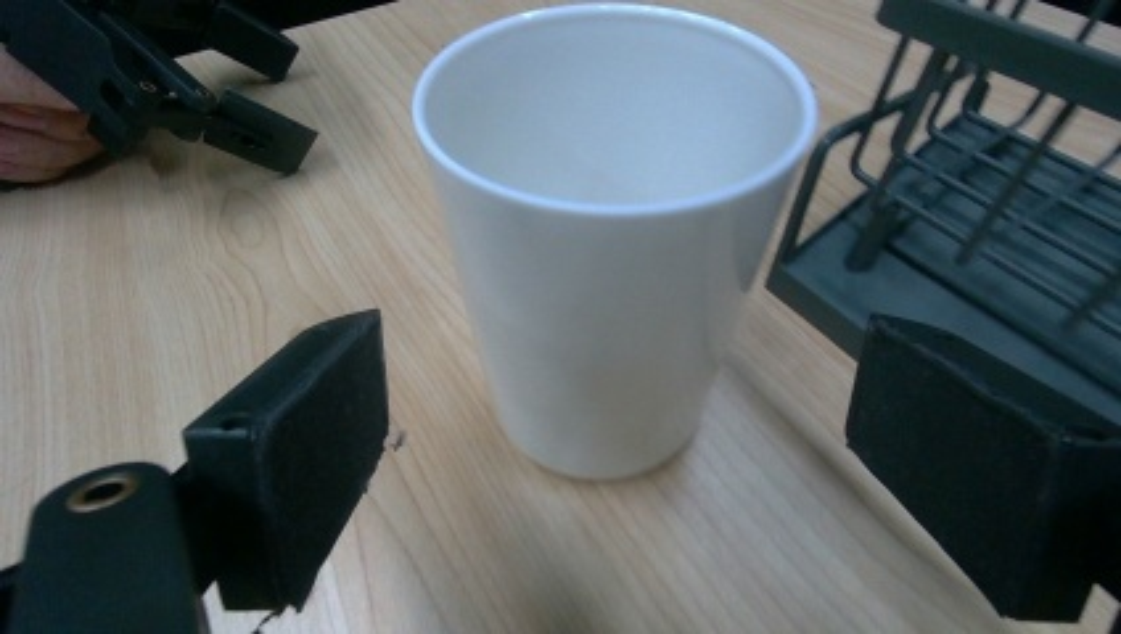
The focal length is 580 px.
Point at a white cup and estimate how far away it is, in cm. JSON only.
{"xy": [617, 117], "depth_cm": 14.4}
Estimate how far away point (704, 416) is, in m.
0.176
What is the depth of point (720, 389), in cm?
18.1
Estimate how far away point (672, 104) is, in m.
0.137
